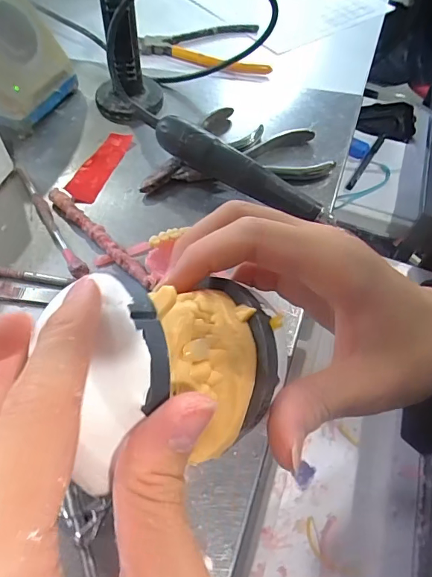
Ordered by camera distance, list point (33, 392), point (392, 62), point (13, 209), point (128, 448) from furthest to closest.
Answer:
point (392, 62)
point (13, 209)
point (128, 448)
point (33, 392)

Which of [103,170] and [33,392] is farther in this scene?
[103,170]

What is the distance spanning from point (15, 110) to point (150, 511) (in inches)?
13.44

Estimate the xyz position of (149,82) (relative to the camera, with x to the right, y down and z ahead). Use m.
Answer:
(-0.064, -0.197, 0.398)

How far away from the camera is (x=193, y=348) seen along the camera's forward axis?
0.141 m

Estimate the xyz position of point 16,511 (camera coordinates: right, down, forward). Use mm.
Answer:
(-37, 41, 77)

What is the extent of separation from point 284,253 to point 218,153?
0.171m

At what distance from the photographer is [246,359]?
151 millimetres

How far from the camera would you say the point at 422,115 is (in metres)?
0.580

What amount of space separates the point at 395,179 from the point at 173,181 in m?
0.366

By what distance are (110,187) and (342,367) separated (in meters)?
0.228

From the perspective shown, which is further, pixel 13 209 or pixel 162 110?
pixel 162 110

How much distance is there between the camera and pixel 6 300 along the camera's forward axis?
0.842 feet

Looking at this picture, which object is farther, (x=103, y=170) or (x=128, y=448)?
(x=103, y=170)

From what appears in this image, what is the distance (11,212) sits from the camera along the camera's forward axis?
0.993 feet

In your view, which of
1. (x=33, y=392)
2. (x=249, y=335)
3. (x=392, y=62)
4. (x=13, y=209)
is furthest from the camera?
(x=392, y=62)

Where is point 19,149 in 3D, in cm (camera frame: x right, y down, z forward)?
(-16.3, -11.5, 34.6)

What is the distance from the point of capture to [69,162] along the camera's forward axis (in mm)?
340

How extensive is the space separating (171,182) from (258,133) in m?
0.100

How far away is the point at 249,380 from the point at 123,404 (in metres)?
0.051

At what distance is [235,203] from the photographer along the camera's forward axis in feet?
0.603

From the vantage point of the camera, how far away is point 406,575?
30.8 cm

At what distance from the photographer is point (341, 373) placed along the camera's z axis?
0.549 feet
